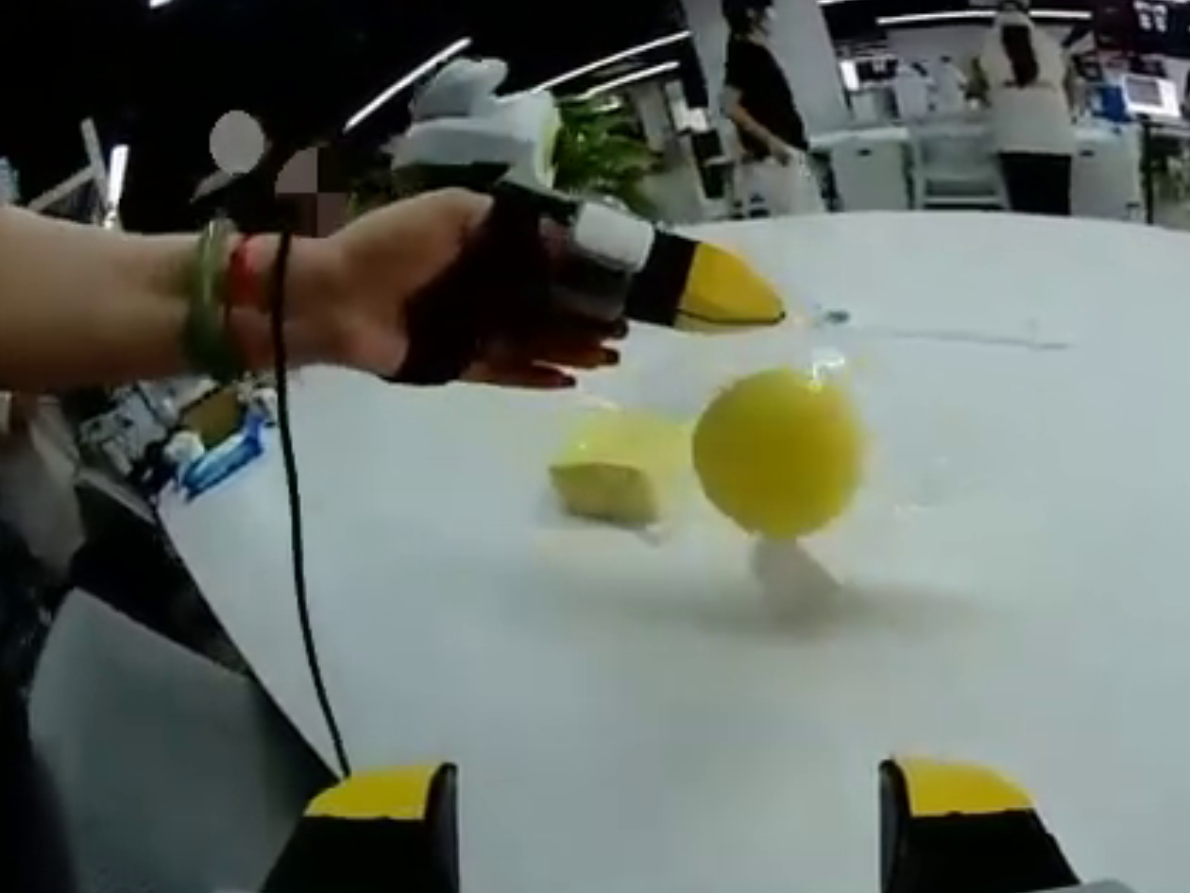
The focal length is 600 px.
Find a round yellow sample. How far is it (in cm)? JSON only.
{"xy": [780, 443], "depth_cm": 25.5}
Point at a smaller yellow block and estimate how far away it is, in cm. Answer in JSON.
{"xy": [621, 460], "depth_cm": 39.6}
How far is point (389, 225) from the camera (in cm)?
20.0
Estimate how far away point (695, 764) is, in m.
0.250
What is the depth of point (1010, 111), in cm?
188.0
